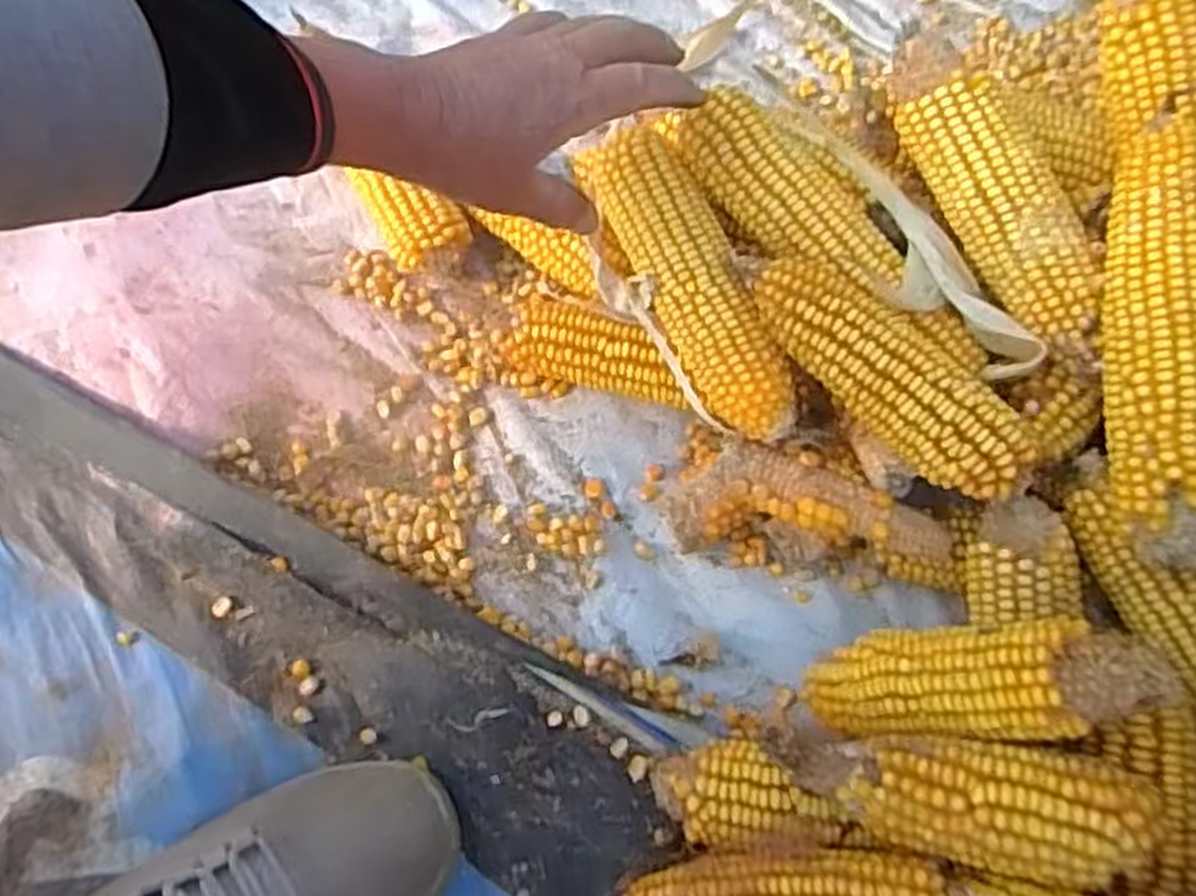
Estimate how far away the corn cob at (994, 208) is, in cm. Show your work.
Endpoints: (932, 86), (1083, 339)
True span ≈ 14.5 cm
Span in pixels = √((1083 − 932)² + (339 − 86)²) = 295 px
Focal length ≈ 930 px
Depth = focal length × true span ÷ span in pixels = 930 × 14.5 ÷ 295 = 45.7 cm
